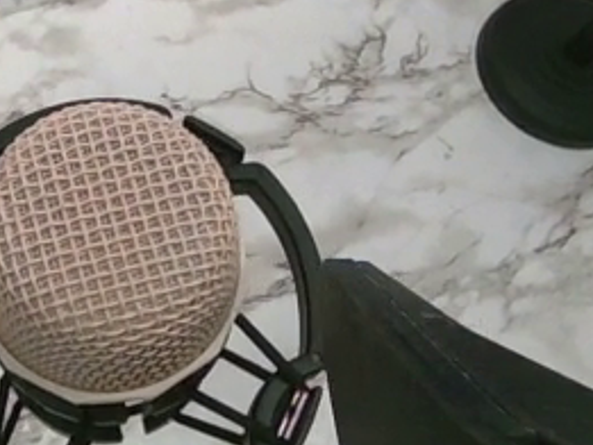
Depth estimate for pixel (355, 373), please.
It's roughly 135 millimeters from the lens.
Measure how far pixel (271, 132) and pixel (114, 194) are from each other.
Looks like 389 millimeters.
Depth of pixel (271, 132) from the viewer?
About 523 millimeters.
depth of pixel (114, 194)
It's about 137 millimeters away.
